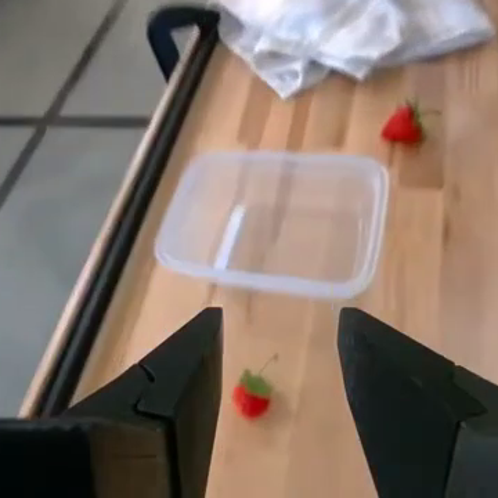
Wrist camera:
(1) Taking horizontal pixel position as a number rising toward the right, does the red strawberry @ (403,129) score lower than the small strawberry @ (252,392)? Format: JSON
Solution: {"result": "no"}
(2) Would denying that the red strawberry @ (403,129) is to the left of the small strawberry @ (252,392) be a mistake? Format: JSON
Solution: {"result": "no"}
